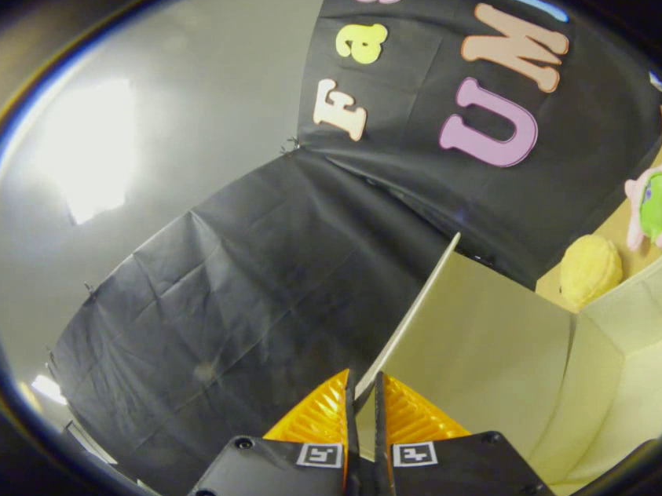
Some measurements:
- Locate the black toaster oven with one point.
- I can't answer that: there isn't a black toaster oven in the photo.
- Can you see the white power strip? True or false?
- false
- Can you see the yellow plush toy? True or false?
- true
